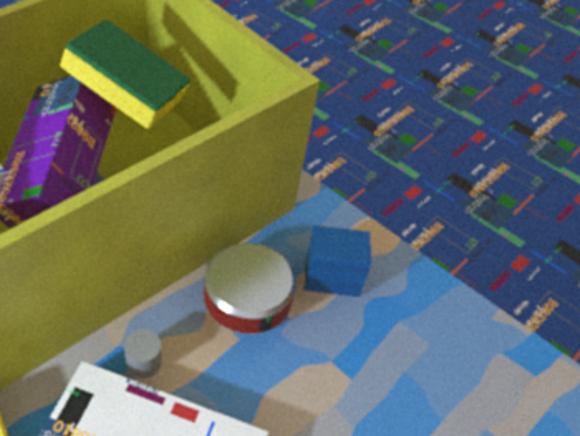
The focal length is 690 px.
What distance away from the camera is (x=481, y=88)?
2.201 m

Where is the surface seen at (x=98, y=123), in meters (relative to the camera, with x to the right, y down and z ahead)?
(-0.180, -0.089, 0.636)

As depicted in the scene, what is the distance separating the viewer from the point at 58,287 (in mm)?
533

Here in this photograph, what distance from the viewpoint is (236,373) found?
1.994 ft

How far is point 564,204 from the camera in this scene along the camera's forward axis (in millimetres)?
1916

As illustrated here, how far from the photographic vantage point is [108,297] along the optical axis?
0.594 meters

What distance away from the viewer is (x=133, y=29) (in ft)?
2.489

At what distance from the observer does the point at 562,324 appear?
1.664 meters

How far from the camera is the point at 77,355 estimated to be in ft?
1.959

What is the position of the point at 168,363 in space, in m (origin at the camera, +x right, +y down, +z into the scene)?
(-0.109, 0.130, 0.605)
